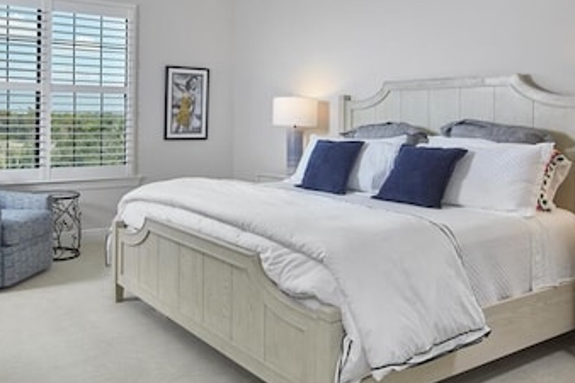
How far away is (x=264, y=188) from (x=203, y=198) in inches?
28.5

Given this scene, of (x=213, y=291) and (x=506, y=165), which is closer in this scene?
(x=213, y=291)

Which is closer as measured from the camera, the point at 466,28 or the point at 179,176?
the point at 466,28

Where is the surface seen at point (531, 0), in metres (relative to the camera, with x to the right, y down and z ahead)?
(1.59, -1.27, 4.00)

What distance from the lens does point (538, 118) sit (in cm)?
393

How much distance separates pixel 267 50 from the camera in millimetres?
6088

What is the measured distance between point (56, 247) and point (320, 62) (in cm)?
305

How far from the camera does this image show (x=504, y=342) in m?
3.05

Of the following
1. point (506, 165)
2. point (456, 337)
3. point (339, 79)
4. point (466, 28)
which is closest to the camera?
point (456, 337)

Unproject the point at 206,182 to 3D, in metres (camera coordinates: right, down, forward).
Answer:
(-0.53, -0.06, 3.70)

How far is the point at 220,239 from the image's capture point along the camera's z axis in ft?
9.27

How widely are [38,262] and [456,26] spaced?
367cm

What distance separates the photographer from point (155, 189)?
3.60 meters

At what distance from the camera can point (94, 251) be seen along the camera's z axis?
5330 mm

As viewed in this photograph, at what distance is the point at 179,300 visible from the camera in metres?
3.18

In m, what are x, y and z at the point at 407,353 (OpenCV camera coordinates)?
(0.44, 0.61, 2.32)

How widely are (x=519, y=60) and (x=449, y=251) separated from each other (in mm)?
1999

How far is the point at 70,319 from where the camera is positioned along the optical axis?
353 centimetres

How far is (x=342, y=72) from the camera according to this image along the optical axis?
5.32 metres

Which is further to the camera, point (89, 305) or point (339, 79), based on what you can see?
point (339, 79)

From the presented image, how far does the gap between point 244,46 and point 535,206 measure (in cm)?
390

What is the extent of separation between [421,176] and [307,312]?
151 cm

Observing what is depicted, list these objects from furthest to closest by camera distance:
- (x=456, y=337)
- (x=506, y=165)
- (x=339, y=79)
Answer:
(x=339, y=79) > (x=506, y=165) > (x=456, y=337)
